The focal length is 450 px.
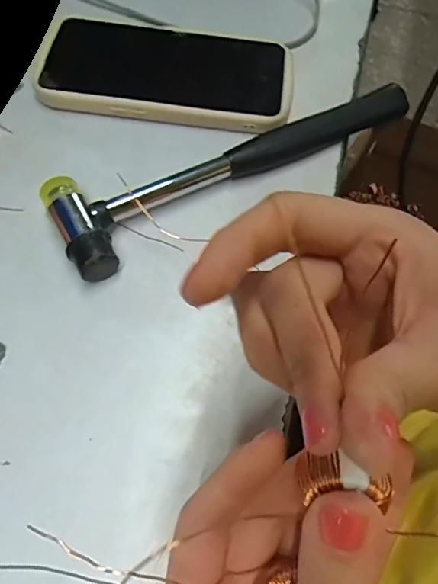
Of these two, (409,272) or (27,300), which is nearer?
(409,272)

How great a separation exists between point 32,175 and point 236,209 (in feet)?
0.412

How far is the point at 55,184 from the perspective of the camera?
249 mm

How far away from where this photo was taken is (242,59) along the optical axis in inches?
12.14

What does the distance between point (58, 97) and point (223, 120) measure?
0.347ft

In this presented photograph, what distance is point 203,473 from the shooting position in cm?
20.3

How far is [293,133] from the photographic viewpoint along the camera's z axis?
0.914 ft

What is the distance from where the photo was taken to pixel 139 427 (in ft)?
0.701

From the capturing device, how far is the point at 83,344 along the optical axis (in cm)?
23.3

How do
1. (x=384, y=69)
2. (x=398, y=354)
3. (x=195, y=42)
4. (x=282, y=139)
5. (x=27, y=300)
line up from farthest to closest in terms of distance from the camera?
(x=384, y=69), (x=195, y=42), (x=282, y=139), (x=27, y=300), (x=398, y=354)

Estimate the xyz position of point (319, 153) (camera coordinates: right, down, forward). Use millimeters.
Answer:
(63, -87, 284)

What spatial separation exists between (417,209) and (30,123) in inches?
36.83

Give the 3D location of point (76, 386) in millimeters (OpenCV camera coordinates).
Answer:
(-70, 46, 222)

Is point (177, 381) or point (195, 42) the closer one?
point (177, 381)

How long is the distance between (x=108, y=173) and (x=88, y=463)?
0.541ft

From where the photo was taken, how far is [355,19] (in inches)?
14.15

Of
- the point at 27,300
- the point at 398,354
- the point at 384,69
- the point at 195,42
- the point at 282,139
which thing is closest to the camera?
the point at 398,354

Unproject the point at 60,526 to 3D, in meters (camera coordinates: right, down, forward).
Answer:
(-0.067, 0.099, 0.191)

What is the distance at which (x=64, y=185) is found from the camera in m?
0.249

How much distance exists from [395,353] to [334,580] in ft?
0.203

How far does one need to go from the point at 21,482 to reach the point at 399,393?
170 millimetres

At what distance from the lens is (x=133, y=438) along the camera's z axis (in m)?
0.212

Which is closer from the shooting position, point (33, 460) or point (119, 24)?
point (33, 460)
